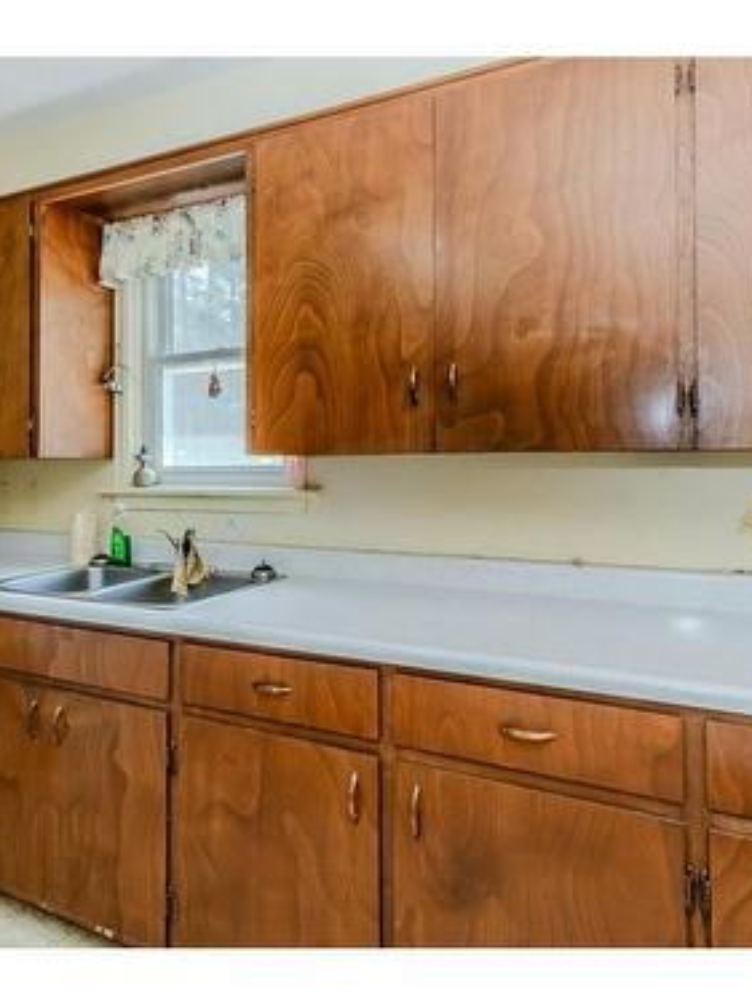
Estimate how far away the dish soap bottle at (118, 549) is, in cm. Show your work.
Edge pixels: (120, 526), (120, 567)
Real span ≈ 14.5 cm
Apparent span = 567 - 526 = 41 px
Focal length ≈ 670 px
Depth = focal length * real span / apparent span = 670 * 14.5 / 41 = 237.0 cm
